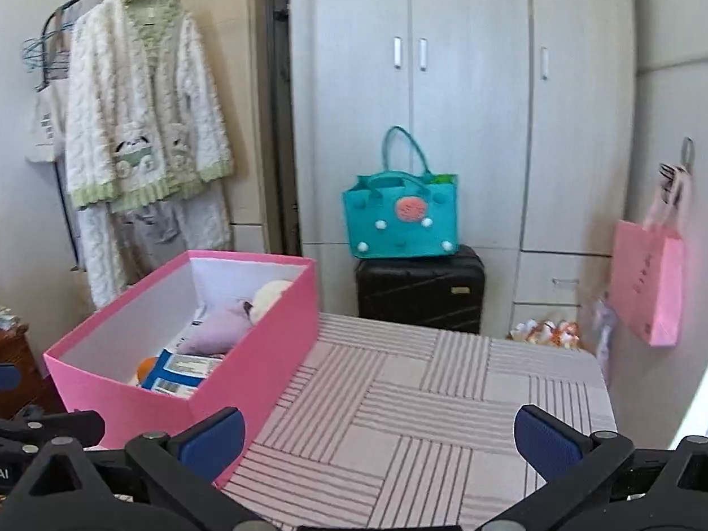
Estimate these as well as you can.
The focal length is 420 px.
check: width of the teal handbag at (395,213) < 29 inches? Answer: yes
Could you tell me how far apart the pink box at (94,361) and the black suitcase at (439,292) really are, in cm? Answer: The Euclidean distance from the pink box at (94,361) to the black suitcase at (439,292) measures 88.1 centimeters.
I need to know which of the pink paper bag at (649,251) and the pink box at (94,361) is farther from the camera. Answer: Seen from the camera, of the pink paper bag at (649,251) and the pink box at (94,361) the further one is the pink paper bag.
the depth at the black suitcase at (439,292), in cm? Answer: The range from the camera to the black suitcase at (439,292) is 112.3 centimeters.
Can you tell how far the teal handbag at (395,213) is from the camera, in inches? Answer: In camera coordinates, the teal handbag at (395,213) has a depth of 42.3 inches.
